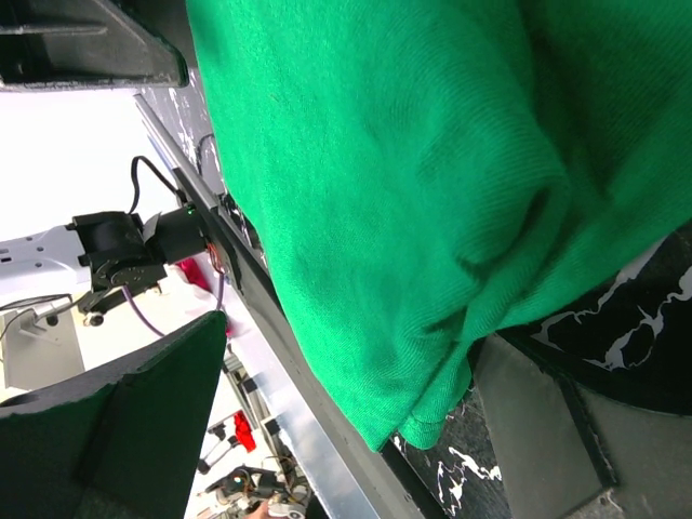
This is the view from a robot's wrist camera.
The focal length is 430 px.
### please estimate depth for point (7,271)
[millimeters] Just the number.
411

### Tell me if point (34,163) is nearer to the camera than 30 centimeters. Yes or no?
no

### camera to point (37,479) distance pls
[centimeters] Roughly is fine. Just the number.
6

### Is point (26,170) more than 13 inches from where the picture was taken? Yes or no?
yes

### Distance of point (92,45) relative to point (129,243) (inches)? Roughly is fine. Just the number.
13

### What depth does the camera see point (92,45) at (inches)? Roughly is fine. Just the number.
7

